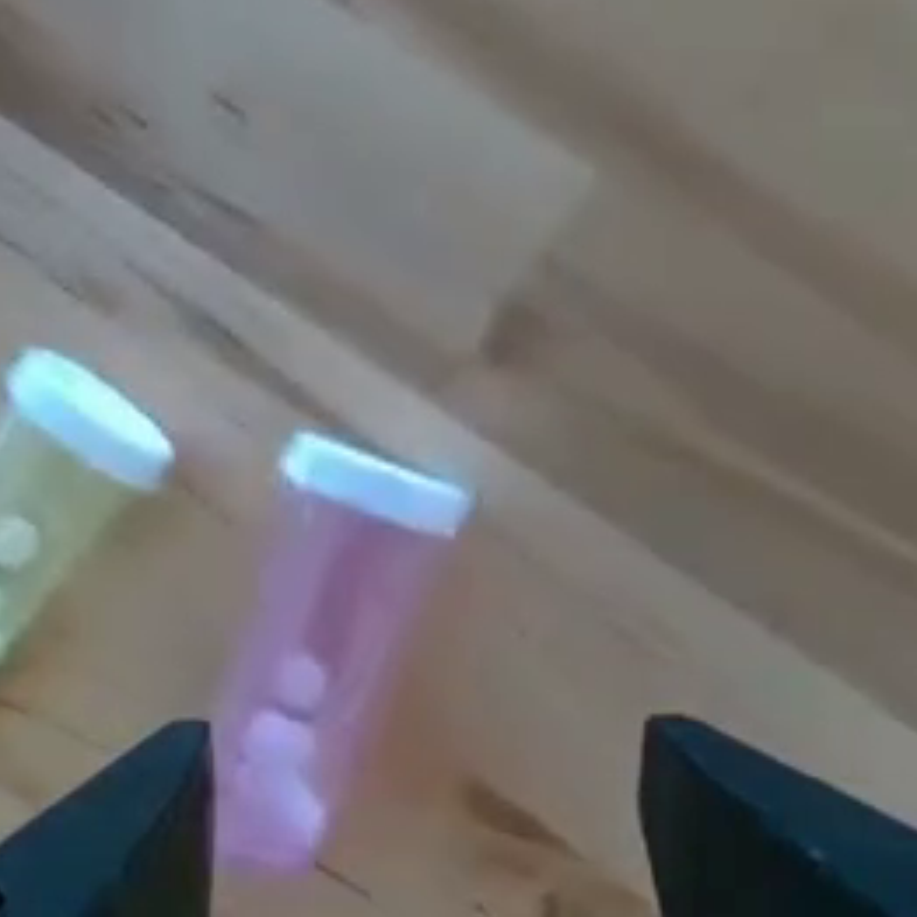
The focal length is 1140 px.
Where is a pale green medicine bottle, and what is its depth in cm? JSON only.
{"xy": [78, 456], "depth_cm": 17.8}
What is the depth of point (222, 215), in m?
0.186
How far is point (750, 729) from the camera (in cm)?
17.2
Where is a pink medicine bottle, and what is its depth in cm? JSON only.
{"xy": [372, 516], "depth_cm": 17.9}
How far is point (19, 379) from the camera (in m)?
0.172
